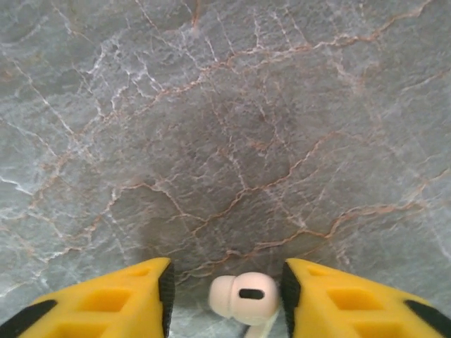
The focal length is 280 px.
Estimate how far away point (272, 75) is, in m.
0.086
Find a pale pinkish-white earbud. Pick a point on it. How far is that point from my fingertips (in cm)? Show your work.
Where the fingertips would meet: pixel (229, 270), depth ≈ 9.3 cm
Pale pinkish-white earbud: pixel (245, 296), depth ≈ 8.5 cm
Forward = object depth - fingertip depth = 8.5 - 9.3 = -0.8 cm
Right of the fingertips ≈ 0.5 cm
Down from the fingertips ≈ 0.5 cm
Distance = √(forward² + right² + down²) = √((-0.8)² + 0.5² + 0.5²) = 1.1 cm
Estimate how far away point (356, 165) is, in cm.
8.7
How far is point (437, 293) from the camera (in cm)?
9.0
